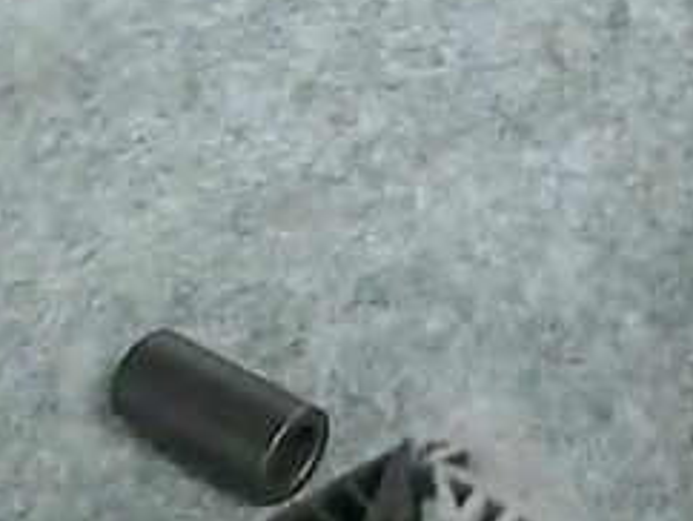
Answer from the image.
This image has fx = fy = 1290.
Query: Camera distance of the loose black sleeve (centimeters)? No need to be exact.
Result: 21 centimetres from the camera.
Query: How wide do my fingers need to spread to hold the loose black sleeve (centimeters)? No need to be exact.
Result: 2 centimetres
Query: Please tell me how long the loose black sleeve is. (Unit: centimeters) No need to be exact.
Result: 4 centimetres.
